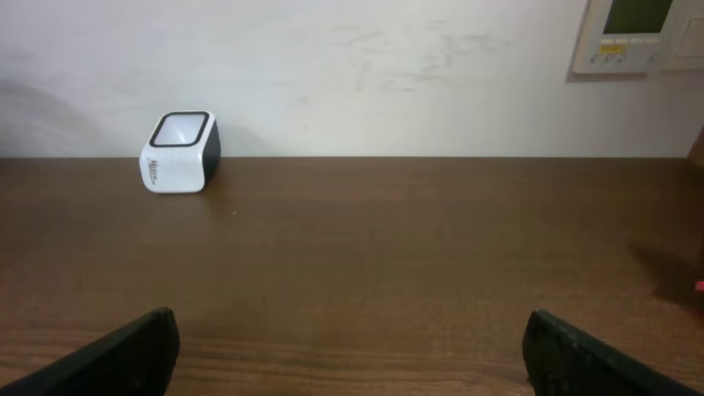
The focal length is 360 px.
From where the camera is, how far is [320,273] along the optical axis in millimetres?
369

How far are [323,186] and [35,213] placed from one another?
0.40 meters

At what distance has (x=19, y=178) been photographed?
58.1 cm

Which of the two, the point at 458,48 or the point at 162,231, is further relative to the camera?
the point at 458,48

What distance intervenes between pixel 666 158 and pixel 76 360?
808 mm

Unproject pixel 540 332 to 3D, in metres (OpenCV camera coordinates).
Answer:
(0.047, 0.033, 0.087)

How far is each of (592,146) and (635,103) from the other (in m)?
0.09

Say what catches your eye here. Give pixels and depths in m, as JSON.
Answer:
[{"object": "wall panel", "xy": [638, 33], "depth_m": 0.526}]

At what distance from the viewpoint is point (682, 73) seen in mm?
554

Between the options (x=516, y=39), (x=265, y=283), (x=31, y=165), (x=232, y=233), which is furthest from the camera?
(x=31, y=165)

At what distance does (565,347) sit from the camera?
0.08m

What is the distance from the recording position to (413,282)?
35.5cm

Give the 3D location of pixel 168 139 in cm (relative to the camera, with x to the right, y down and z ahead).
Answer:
(-26.7, -8.6, 52.8)

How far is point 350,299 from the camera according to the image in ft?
1.10

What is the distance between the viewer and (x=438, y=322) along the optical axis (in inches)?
12.17

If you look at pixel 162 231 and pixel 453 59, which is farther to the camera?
pixel 453 59

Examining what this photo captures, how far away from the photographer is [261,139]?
2.069ft

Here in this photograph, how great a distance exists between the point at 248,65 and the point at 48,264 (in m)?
0.38
